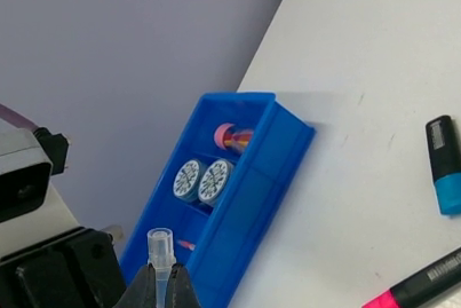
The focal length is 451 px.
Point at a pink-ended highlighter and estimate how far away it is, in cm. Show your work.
Location: (420, 286)
Edges: (414, 274), (431, 303)
Apparent size = sqrt((431 - 414)^2 + (303 - 274)^2) = 34 px
Actual size ≈ 2.7 cm
Distance = focal length * actual size / apparent size = 451 * 2.7 / 34 = 35.8 cm
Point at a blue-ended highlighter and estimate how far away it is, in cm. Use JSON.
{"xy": [450, 164], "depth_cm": 40.2}
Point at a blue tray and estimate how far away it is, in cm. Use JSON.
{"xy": [263, 194], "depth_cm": 57.8}
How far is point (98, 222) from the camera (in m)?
0.81
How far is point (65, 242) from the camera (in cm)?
22.9
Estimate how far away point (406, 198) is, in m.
0.44
